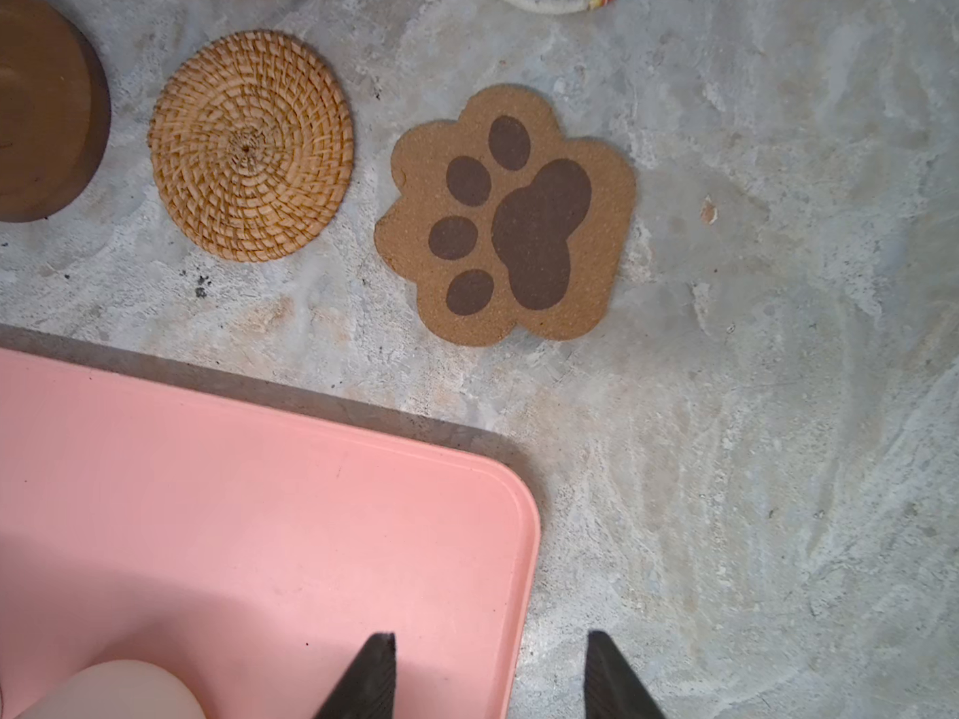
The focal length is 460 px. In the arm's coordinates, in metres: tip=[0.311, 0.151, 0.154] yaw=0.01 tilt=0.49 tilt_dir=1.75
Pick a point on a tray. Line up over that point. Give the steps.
Tray: at (92, 516)
Where the gripper would land: (498, 509)
Offset right in the picture ≈ -0.221 m
Offset up in the picture ≈ -0.006 m
Picture right, in the arm's axes = (cos(yaw), sin(yaw)) = (cos(0.01), sin(0.01)) = (1.000, 0.010)
Picture up, in the arm's axes = (-sin(yaw), cos(yaw)) = (-0.010, 1.000)
Move = offset right × picture right + offset up × picture up = -0.221 × (1.000, 0.010) + (-0.006) × (-0.010, 1.000) = (-0.221, -0.008) m
Target = tip + move = (0.311, 0.151) + (-0.221, -0.008) = (0.090, 0.143) m
Distance to move = √((-0.221)² + (-0.008)²) = 0.221 m
Lined up to begin with (within 0.02 m)? 0.221 ≥ 0.02, so no
